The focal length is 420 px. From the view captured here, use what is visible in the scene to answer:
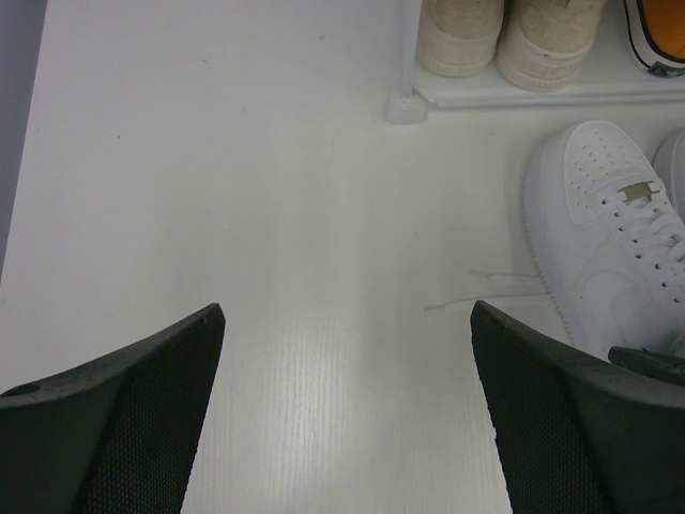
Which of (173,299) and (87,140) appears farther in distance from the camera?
(87,140)

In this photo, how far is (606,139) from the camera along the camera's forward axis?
0.346m

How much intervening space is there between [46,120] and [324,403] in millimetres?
424

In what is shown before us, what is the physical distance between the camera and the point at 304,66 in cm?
44.2

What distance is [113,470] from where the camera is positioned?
0.081 metres

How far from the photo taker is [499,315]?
0.128m

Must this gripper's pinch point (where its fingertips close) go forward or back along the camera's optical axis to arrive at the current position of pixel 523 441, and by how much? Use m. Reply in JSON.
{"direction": "back", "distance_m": 0.046}

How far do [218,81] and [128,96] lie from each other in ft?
0.330

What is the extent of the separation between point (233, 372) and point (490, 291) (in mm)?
244

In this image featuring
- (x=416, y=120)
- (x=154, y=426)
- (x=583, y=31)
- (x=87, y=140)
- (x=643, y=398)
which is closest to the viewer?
(x=643, y=398)

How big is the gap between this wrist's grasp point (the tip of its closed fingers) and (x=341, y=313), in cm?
23.8

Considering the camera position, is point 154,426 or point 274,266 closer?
point 154,426

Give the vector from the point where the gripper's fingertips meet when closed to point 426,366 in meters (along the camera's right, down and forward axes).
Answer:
(0.071, 0.076, 0.221)

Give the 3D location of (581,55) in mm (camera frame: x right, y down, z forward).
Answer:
(205, -179, 365)

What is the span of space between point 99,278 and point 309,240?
0.212 metres

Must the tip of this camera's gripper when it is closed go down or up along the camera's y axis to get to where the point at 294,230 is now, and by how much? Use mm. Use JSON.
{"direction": "up", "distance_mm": 46}

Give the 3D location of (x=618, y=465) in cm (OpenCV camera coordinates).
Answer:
(4.3, 3.3, 6.7)

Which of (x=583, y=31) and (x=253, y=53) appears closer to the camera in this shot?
(x=583, y=31)

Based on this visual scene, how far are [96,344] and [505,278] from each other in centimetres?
38.8

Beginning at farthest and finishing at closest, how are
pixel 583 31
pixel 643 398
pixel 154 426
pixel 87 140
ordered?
pixel 87 140 → pixel 583 31 → pixel 154 426 → pixel 643 398

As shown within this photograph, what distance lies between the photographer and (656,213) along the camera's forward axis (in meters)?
0.308

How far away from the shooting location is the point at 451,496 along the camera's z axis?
1.139 ft

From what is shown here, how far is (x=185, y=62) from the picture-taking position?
45.5 centimetres

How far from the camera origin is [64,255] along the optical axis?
0.418m

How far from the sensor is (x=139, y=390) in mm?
90

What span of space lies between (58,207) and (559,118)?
0.515 m

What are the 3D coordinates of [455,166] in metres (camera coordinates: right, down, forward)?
(0.104, -0.090, 0.407)
